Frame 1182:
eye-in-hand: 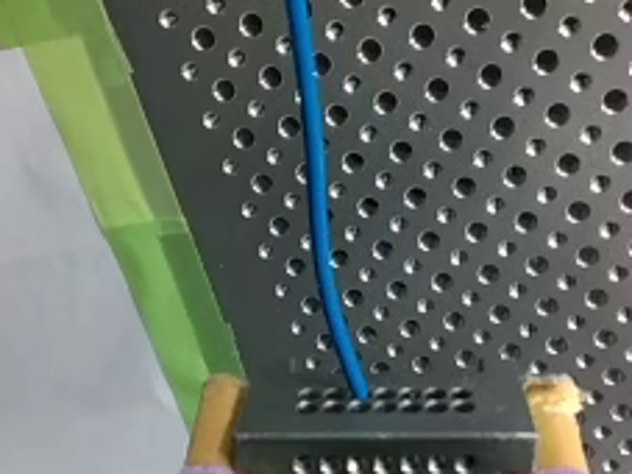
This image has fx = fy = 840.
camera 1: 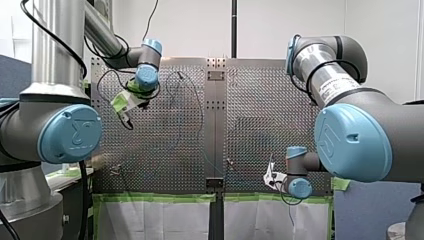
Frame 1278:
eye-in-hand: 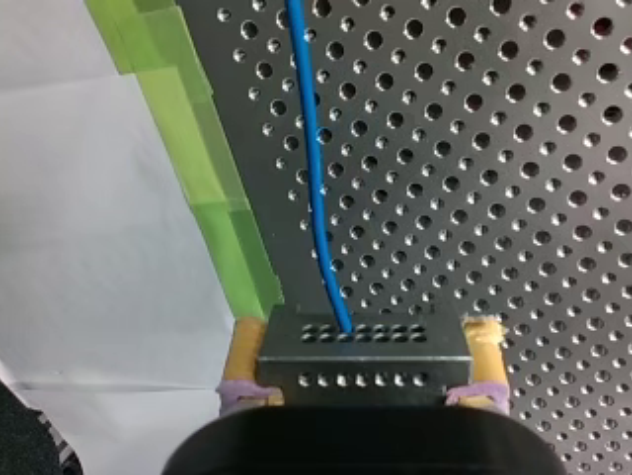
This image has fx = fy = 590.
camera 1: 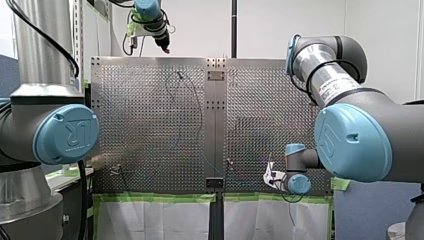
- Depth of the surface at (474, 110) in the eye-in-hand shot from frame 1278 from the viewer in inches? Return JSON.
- {"value_in": 11.4}
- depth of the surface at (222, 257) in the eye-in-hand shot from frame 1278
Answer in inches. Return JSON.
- {"value_in": 15.1}
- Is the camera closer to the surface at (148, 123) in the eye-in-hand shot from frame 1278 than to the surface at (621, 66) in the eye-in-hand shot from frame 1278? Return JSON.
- {"value": false}
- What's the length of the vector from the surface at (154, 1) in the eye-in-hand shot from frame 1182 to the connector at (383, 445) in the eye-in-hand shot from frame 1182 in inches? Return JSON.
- {"value_in": 9.8}
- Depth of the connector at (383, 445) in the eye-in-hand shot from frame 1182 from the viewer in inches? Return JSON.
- {"value_in": 4.3}
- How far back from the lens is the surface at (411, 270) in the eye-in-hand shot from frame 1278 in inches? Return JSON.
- {"value_in": 13.6}
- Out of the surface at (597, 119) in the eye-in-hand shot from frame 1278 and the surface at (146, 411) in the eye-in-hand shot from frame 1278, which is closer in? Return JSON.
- {"value": "surface at (597, 119) in the eye-in-hand shot from frame 1278"}
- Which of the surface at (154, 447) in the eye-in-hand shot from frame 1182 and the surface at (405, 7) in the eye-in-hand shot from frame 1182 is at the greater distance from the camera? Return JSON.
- {"value": "surface at (154, 447) in the eye-in-hand shot from frame 1182"}
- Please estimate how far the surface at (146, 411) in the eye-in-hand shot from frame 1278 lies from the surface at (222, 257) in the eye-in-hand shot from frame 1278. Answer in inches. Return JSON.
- {"value_in": 8.0}
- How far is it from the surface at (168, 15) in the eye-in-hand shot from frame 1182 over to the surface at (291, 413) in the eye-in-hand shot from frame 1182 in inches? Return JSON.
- {"value_in": 9.4}
